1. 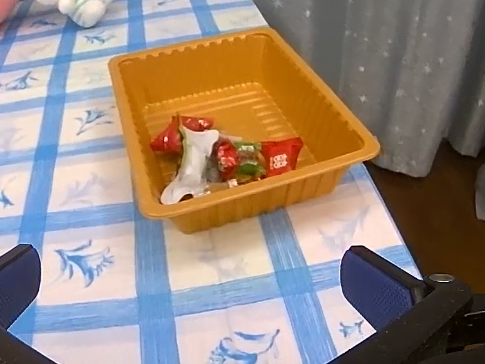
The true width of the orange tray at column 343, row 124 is 0.21 meters.
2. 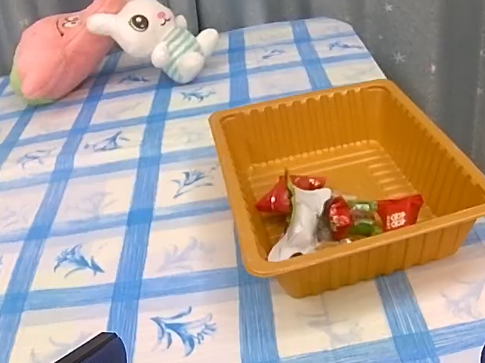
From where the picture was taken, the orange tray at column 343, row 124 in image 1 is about 0.43 meters away.
